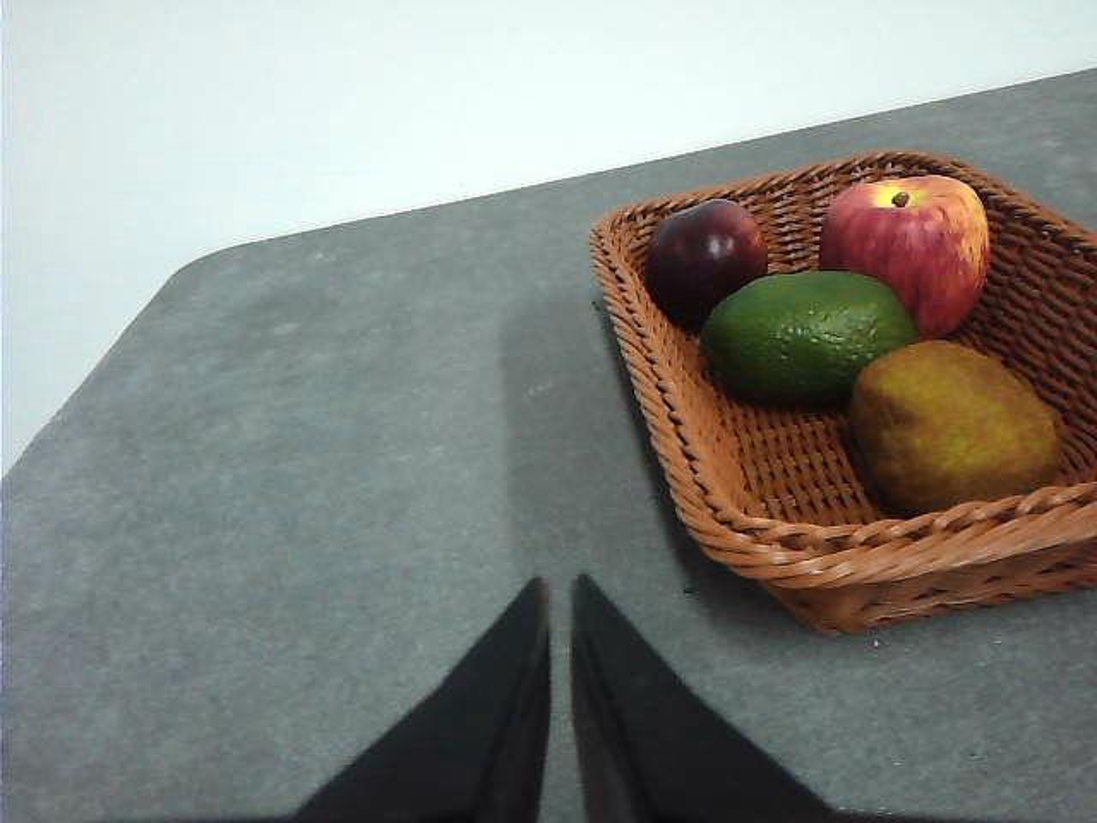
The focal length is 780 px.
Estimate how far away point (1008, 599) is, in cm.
23.7
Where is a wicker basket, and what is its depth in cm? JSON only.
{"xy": [767, 489], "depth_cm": 29.8}
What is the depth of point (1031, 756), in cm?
20.8
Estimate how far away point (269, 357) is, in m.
0.499
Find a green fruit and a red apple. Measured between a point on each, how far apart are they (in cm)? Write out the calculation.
Green fruit: pixel (791, 338), depth ≈ 30.9 cm
Red apple: pixel (916, 232), depth ≈ 32.6 cm
Difference across the image ≈ 7.3 cm
Depth difference = 32.6 - 30.9 = 1.7 cm
Straight-line distance = √(difference across the image² + depth difference²) = √(7.3² + 1.7²) = 7.5 cm
